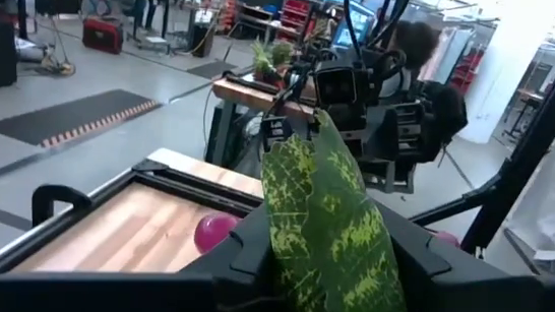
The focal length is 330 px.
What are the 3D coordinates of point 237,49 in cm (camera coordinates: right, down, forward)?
(-66.7, -179.1, 553.8)

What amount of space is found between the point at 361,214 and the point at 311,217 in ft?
0.036

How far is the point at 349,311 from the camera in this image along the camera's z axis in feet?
0.211

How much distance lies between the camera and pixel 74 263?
518 mm

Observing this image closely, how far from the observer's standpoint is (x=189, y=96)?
4.029 meters

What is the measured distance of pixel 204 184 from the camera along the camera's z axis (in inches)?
30.51

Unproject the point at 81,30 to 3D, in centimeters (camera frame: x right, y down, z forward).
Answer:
(-297.1, -190.3, 509.9)

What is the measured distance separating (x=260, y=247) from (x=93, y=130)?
303.1 cm

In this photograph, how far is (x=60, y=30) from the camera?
4.838m

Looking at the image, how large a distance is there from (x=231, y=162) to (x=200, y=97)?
1.966m

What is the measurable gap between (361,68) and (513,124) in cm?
547.2

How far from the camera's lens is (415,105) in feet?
1.208

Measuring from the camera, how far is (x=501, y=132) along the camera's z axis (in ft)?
15.519

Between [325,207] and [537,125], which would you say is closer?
[325,207]

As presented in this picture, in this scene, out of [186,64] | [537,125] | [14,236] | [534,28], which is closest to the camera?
[537,125]

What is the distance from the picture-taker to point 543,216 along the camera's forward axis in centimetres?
246.3

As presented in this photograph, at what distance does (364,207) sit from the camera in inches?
2.85

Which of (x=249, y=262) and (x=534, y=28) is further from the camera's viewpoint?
(x=534, y=28)

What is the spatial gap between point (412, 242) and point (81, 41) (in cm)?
588.0

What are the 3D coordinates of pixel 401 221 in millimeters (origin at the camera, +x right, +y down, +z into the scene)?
(31, 16, 81)

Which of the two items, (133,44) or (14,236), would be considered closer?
(14,236)

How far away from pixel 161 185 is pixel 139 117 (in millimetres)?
2657

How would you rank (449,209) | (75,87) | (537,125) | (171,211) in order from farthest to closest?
(75,87) → (171,211) → (449,209) → (537,125)
